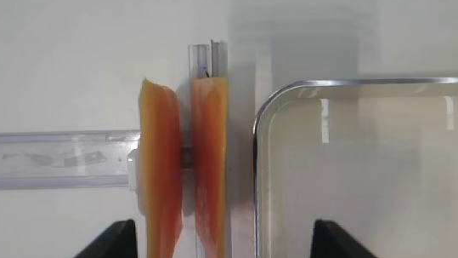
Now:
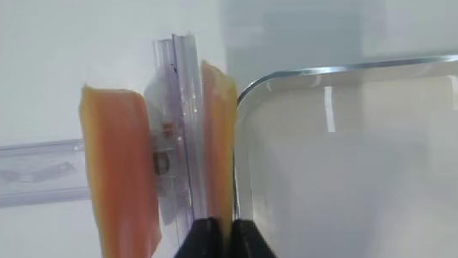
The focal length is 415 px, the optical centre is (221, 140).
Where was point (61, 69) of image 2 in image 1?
[101, 65]
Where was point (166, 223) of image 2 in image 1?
[186, 214]
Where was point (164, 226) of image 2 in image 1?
[184, 217]
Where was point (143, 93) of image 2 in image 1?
[176, 91]
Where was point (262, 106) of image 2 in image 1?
[283, 112]
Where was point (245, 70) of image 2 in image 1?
[269, 78]
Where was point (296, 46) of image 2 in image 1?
[318, 59]
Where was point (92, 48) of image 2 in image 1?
[131, 47]
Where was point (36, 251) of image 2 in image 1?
[62, 233]
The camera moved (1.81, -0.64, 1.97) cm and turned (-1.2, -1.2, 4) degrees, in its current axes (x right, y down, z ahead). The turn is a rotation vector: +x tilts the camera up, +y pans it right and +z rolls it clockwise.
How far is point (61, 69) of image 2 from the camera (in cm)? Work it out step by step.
Match in image 1: (101, 65)
Lens distortion: small
Without the rotation = (101, 65) rotated by (1.2, 1.2, -4) degrees = (105, 65)
Disparity in x = 105 − 61 = 44 px
Pixels from centre = 105 − 221 = -116 px
Depth = (focal length × move right − pixels from centre × move ahead) / disparity = (415 × 1.81 − (-116) × 1.97) / 44 = (751.15 − (-228.52)) / 44 = 979.67 / 44 = 22.3 cm
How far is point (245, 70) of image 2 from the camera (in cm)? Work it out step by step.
Match in image 1: (269, 78)
Lens distortion: small
Without the rotation = (269, 78) rotated by (1.2, 1.2, -4) degrees = (273, 65)
Disparity in x = 273 − 245 = 28 px
Pixels from centre = 273 − 221 = 52 px
Depth = (focal length × move right − pixels from centre × move ahead) / disparity = (415 × 1.81 − 52 × 1.97) / 28 = (751.15 − 102.44) / 28 = 648.71 / 28 = 23.2 cm
